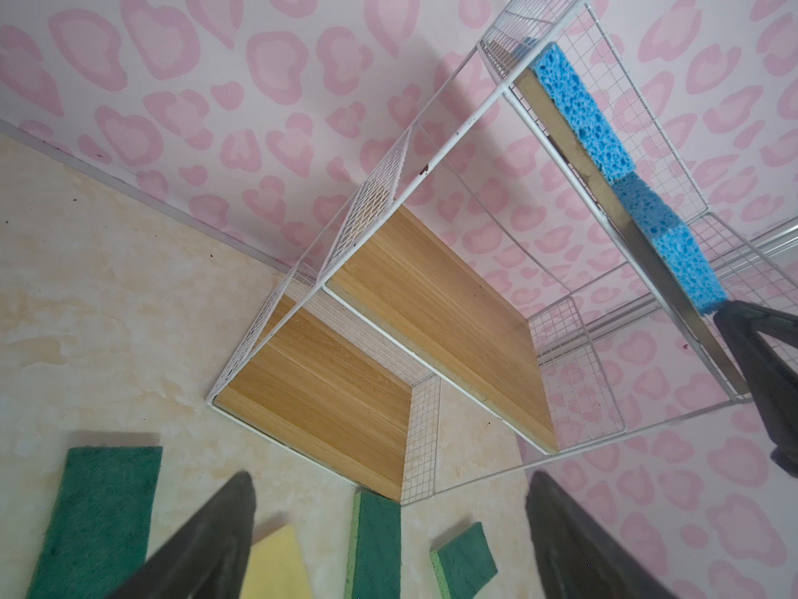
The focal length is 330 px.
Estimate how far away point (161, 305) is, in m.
0.41
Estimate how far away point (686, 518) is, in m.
0.58
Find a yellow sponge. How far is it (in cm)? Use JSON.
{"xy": [276, 579], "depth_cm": 33.3}
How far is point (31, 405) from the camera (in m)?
0.29
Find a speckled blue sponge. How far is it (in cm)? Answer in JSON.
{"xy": [558, 78], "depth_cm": 16.3}
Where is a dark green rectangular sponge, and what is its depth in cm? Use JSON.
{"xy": [96, 537], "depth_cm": 26.6}
